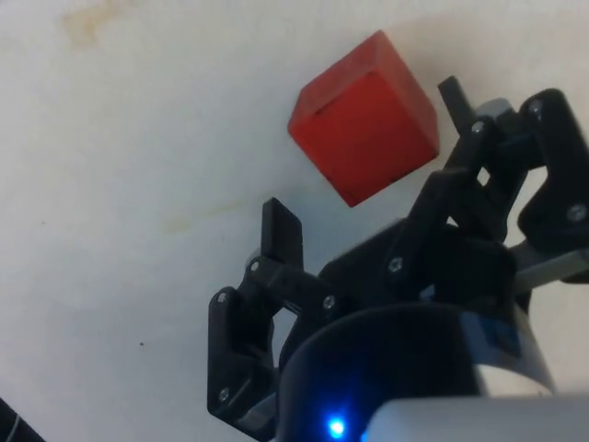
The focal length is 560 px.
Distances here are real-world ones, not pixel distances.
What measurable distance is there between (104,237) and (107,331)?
89mm

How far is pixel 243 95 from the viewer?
0.29 meters

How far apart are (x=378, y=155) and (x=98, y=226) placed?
19.9cm

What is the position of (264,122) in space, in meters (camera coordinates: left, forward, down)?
(0.017, 0.297, -0.058)

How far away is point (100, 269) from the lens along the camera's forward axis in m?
0.38

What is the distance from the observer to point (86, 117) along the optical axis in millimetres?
312

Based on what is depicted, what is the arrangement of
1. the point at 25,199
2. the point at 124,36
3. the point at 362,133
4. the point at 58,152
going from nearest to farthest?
the point at 362,133 → the point at 124,36 → the point at 58,152 → the point at 25,199

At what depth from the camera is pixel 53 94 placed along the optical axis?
307 millimetres

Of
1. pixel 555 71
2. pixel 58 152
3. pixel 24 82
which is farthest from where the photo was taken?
pixel 58 152

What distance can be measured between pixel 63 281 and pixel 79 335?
0.173ft

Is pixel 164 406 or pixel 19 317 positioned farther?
pixel 164 406

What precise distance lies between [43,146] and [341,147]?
186mm

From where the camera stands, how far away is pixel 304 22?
26.5 cm

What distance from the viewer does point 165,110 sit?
302mm

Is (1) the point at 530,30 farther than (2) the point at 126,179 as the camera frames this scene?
No

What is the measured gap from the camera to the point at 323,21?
26.3cm

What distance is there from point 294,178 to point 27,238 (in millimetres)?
187

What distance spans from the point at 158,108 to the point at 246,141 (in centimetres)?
5.0

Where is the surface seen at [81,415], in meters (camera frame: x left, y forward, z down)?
(0.182, 0.478, 0.156)

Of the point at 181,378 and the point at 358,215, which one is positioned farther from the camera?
the point at 181,378

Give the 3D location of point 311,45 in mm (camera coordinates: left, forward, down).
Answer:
(-7, 270, -89)

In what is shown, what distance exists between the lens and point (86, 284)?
386 millimetres

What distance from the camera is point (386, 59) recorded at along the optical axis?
0.795 ft
